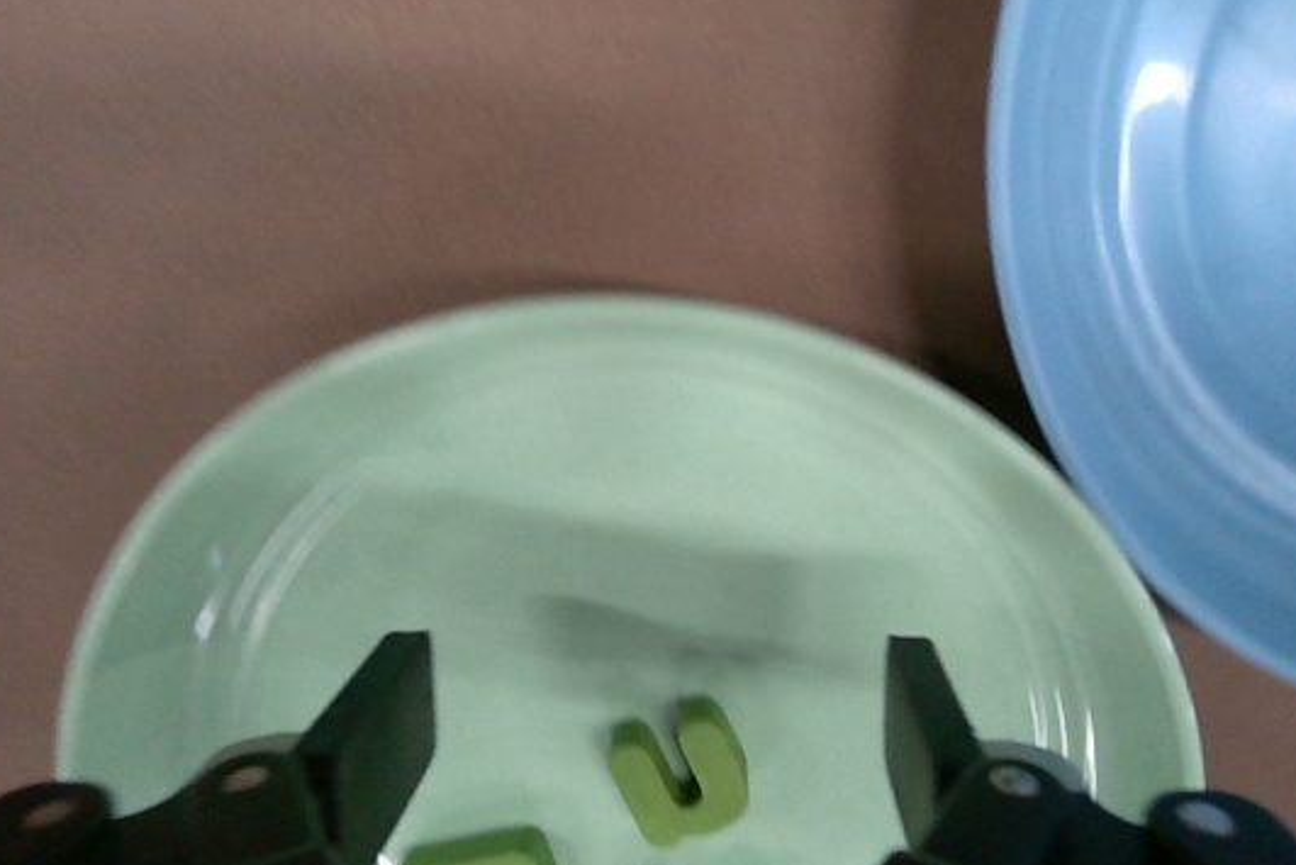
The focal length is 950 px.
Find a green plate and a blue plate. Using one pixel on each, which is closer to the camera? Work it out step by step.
Green plate: at (637, 505), depth ≈ 17.1 cm
Blue plate: at (1241, 86), depth ≈ 15.0 cm
Comparison: 15.0 < 17.1
Answer: blue plate
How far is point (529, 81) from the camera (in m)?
0.160
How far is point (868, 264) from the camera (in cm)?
16.5
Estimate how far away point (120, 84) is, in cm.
16.2
